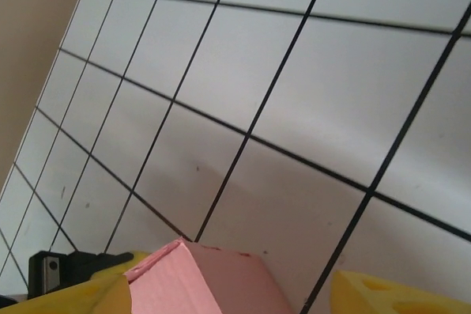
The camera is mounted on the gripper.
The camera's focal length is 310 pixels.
teleop check: sideways distance from claw to the paper box seen at (209, 303)?
Answer:
7 millimeters left.
How far must I push the gripper forward so the fingertips line up with the paper box seen at (209, 303)?
Answer:
21 millimeters.
Up-down offset from the TCP line to the paper box seen at (209, 303), per the wrist camera?
Answer:
30 millimeters down.
